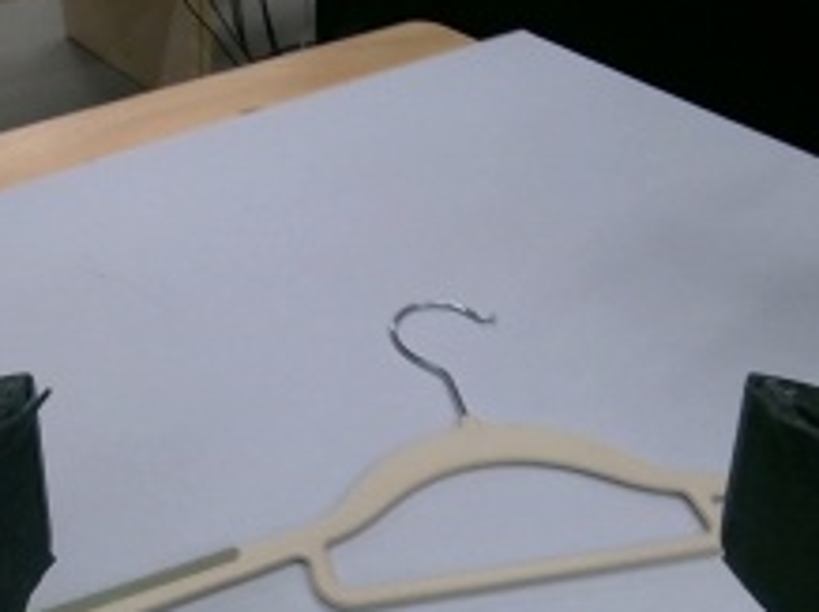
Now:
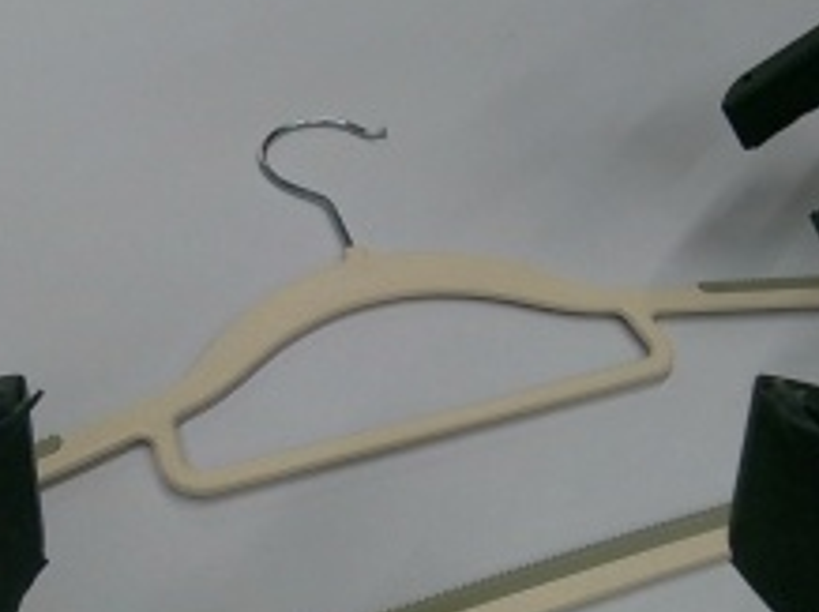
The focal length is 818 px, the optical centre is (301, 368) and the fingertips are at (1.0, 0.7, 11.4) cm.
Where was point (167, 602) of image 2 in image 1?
out of view
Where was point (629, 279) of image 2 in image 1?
[694, 464]
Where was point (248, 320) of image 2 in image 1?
[383, 469]
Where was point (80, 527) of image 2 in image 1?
out of view
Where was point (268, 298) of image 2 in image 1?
[399, 452]
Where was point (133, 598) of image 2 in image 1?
out of view
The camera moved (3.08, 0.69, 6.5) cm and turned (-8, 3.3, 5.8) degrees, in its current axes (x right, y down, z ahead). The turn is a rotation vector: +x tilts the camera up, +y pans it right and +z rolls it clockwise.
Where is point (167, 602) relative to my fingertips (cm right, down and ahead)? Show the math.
In image 1: out of view, so can't triangulate
Estimated depth: about 19.1 cm
Right of the camera = (x - centre x) * depth / focal length = (167 - 301) * 19.1 / 818 = -3.1 cm
Down from the camera = (y - centre y) * depth / focal length = (602 - 368) * 19.1 / 818 = 5.5 cm
From the fingertips = (right, down, depth) - fingertips = (-3.1, 5.5, 19.1) - (1.0, 0.7, 11.4) = (-4.1, 4.8, 7.7) cm
If I closed now, would that point be between the fingertips? no
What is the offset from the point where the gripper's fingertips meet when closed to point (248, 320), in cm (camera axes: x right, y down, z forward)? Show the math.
In image 1: (383, 469)
Lens distortion: small
With the camera's turn undone = (383, 469) rotated by (8, -3.3, -5.8) degrees = (339, 348)
Parallax in x = 339 - 248 = 91 px
Pixels from centre = 339 - 301 = 38 px
Depth = (focal length * move right - pixels from centre * move ahead) / parallax = (818 * 3.08 - 38 * 6.5) / 91 = (2519.44 - 247) / 91 = 2272.44 / 91 = 25.0 cm
Right of the camera = (x - centre x) * depth / focal length = (248 - 301) * 25.0 / 818 = -1.6 cm
Down from the camera = (y - centre y) * depth / focal length = (320 - 368) * 25.0 / 818 = -1.5 cm
From the fingertips = (right, down, depth) - fingertips = (-1.6, -1.5, 25.0) - (1.0, 0.7, 11.4) = (-2.6, -2.2, 13.6) cm
If I closed now, would that point be between the fingertips? no
